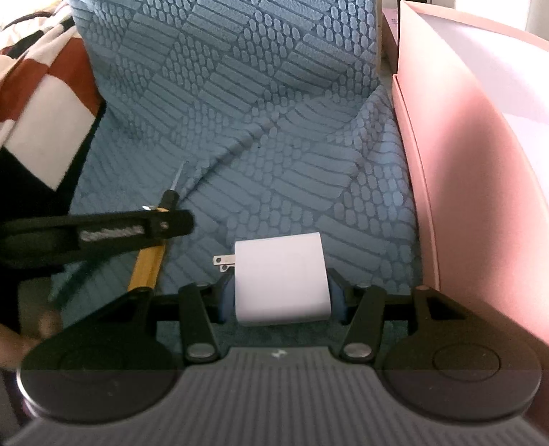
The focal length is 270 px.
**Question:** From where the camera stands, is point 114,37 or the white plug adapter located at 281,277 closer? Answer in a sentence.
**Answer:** From the camera's viewpoint, the closer of point 114,37 and the white plug adapter located at 281,277 is the white plug adapter located at 281,277.

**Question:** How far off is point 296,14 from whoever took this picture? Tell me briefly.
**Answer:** Point 296,14 sits 211mm from the camera.

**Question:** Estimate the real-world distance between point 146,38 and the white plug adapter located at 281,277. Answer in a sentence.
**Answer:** The actual distance between point 146,38 and the white plug adapter located at 281,277 is close to 310mm.

